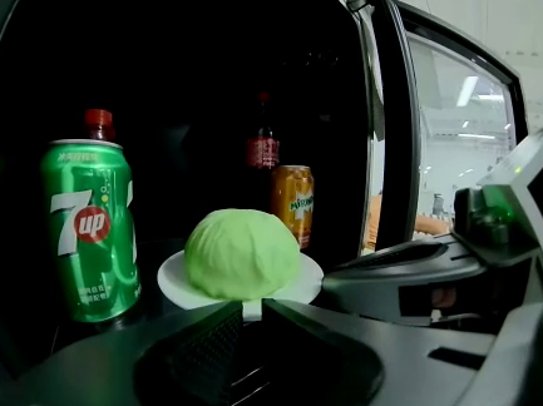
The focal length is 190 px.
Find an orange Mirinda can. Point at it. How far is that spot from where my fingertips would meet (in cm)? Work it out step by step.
Where the fingertips would meet: at (260, 288), depth ~ 11.0 cm
Orange Mirinda can: at (291, 182), depth ~ 22.9 cm
Forward = object depth - fingertip depth = 22.9 - 11.0 = 11.9 cm
Right of the fingertips ~ 4.6 cm
Down from the fingertips ~ -7.8 cm
Distance = sqrt(forward**2 + right**2 + down**2) = sqrt(11.9**2 + 4.6**2 + (-7.8)**2) = 15.0 cm
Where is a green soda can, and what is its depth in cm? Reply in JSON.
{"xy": [85, 173], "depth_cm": 8.0}
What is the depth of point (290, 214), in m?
0.232
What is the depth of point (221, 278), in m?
0.133
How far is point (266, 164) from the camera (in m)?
0.266
